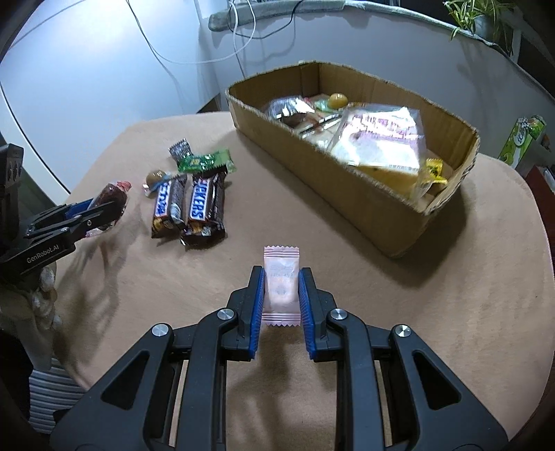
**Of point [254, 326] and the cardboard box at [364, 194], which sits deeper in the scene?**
cardboard box at [364, 194]

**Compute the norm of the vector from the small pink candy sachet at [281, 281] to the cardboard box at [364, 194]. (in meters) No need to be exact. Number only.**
0.07

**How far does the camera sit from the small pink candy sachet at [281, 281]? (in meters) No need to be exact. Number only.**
0.12

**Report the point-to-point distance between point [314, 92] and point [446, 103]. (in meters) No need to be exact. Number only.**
0.50

